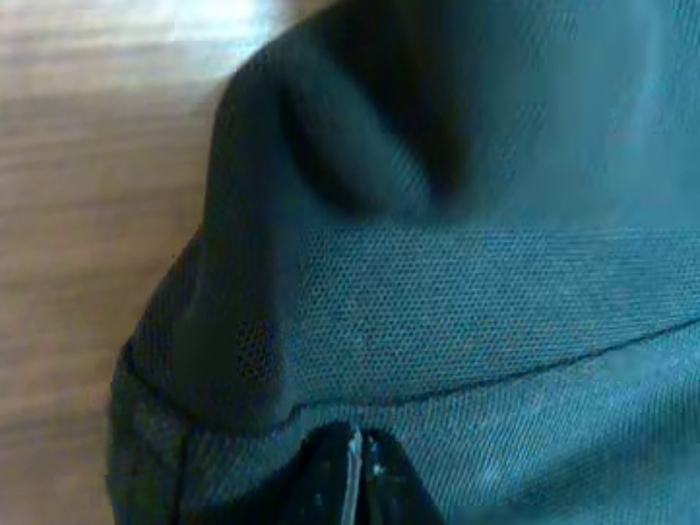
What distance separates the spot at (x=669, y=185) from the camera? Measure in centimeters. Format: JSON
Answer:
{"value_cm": 10.6}
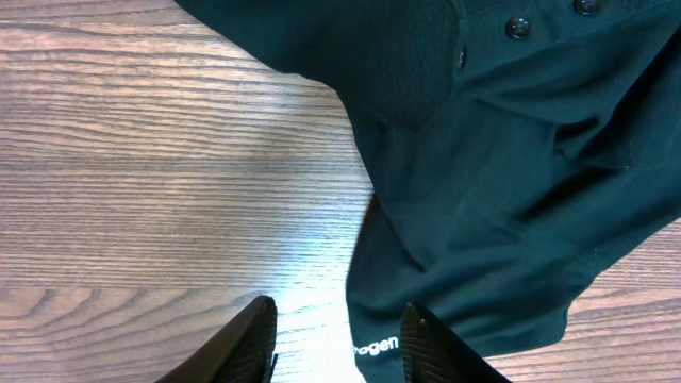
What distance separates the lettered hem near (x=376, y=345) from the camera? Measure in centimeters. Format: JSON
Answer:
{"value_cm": 23.7}
